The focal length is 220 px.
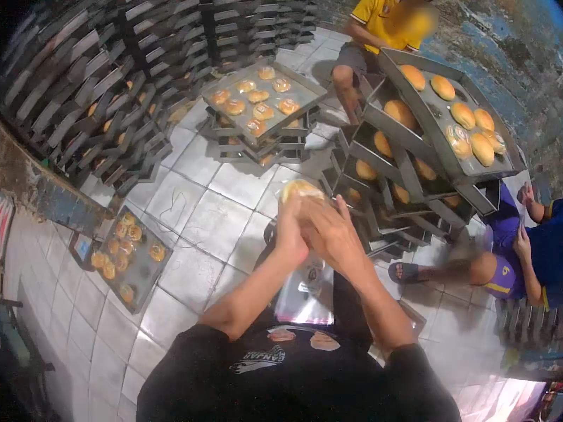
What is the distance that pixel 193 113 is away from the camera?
1.316 metres

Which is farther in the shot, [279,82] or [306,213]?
[279,82]

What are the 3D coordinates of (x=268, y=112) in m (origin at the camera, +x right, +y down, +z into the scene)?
(-0.062, -0.444, 0.900)

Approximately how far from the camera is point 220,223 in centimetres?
107.4

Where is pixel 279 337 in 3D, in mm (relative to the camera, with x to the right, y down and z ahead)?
(-7, 244, 366)

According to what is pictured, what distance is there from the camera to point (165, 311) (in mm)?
901

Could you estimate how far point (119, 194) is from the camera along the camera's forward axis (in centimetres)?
107.0

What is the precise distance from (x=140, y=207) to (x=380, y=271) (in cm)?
138.2

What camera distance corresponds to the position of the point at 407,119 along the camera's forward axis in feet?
1.414

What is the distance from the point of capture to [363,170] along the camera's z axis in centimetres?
67.0

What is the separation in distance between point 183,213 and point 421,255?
4.319 ft

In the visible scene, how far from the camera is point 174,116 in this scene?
126.1cm

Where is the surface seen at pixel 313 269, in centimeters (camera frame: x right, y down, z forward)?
(7.9, 14.6, 52.4)

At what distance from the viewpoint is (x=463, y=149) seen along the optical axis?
0.346 metres

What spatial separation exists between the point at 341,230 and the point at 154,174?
47.08 inches

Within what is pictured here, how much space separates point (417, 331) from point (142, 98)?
178.0cm

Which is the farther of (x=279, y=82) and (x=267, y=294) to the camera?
(x=279, y=82)

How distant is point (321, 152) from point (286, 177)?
26.9 centimetres

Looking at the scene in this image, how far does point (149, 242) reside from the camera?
99.1 cm

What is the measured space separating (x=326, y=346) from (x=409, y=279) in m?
0.892
